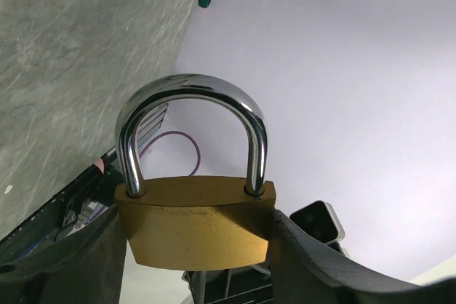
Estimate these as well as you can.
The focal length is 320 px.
- For my lab report, what is the width of the brass padlock near (196, 220)? Roughly is fine.
- I'd estimate 53 millimetres.
